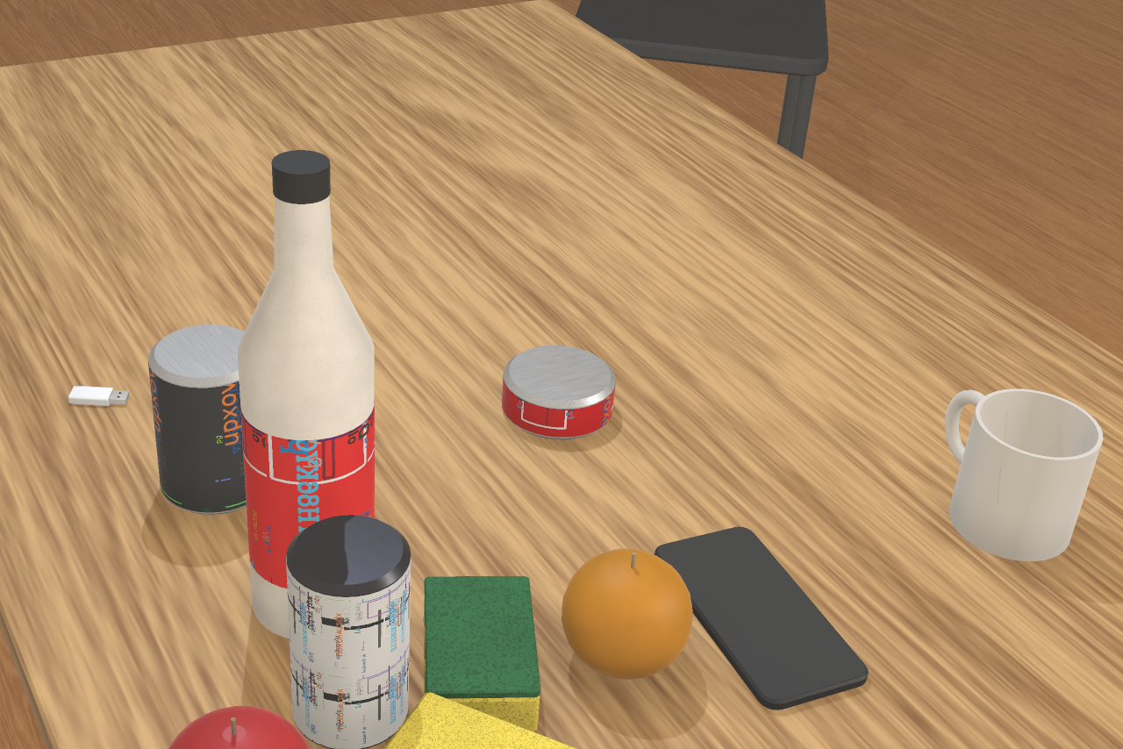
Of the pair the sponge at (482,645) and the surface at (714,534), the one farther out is the surface at (714,534).
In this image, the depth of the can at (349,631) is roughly 77 cm.
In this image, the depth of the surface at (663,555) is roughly 98 cm.
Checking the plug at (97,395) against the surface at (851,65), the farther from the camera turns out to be the surface at (851,65).
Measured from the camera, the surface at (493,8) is 189 cm away.
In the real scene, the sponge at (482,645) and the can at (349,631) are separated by 11 cm, point to point.
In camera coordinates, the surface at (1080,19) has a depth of 420 cm.
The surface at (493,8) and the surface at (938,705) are 125 cm apart.
